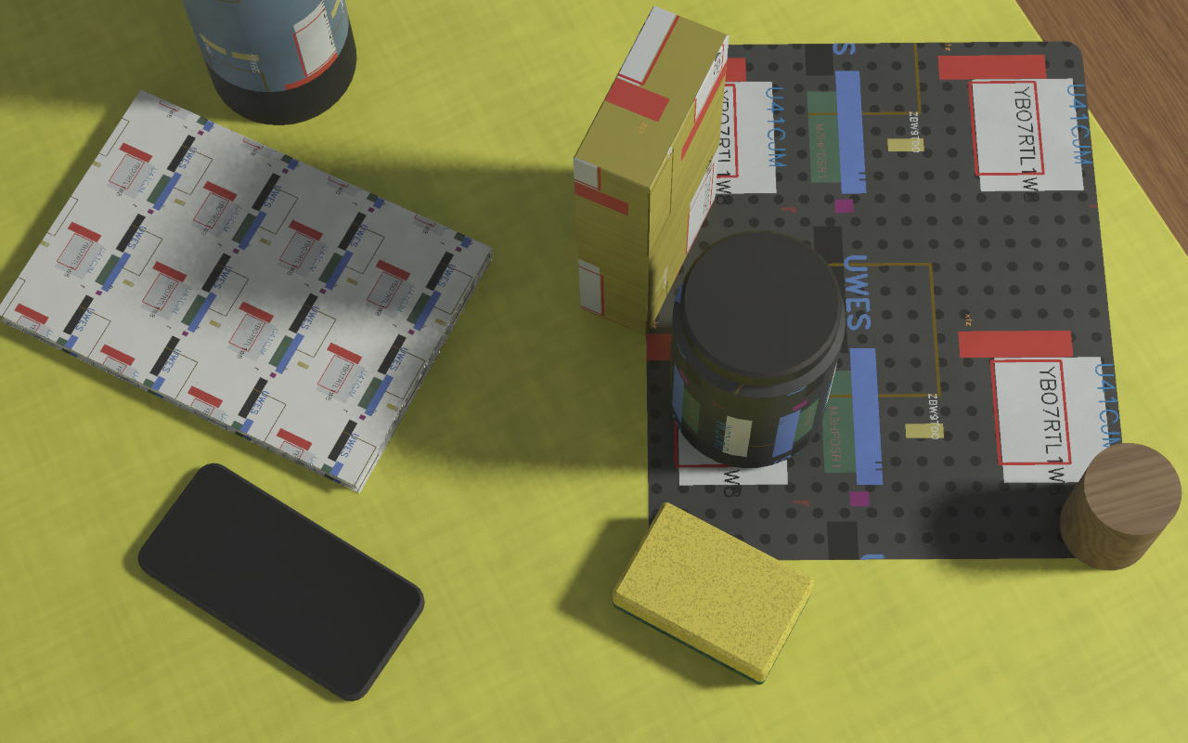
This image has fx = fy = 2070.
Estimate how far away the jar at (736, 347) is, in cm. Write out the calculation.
Physical size ≈ 8.5 cm
Opposite edges: (671, 344), (839, 353)
Size in the image = √((839 - 671)² + (353 - 344)²) = 168 px
Depth = focal length · physical size / size in the image = 2070 · 8.5 / 168 = 104.7 cm
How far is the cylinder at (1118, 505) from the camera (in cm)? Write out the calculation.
Physical size ≈ 4.8 cm
Opposite edges: (1081, 477), (1157, 535)
Size in the image = √((1157 - 1081)² + (535 - 477)²) = 96 px
Depth = focal length · physical size / size in the image = 2070 · 4.8 / 96 = 103.5 cm
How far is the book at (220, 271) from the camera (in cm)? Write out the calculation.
Physical size ≈ 23.5 cm
Opposite edges: (69, 199), (427, 371)
Size in the image = √((427 - 69)² + (371 - 199)²) = 397 px
Depth = focal length · physical size / size in the image = 2070 · 23.5 / 397 = 122.5 cm
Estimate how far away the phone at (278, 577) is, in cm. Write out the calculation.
Physical size ≈ 14.8 cm
Opposite edges: (169, 508), (394, 652)
Size in the image = √((394 - 169)² + (652 - 508)²) = 267 px
Depth = focal length · physical size / size in the image = 2070 · 14.8 / 267 = 114.7 cm
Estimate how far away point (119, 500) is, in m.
1.138
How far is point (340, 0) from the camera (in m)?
1.168
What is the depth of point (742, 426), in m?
1.074
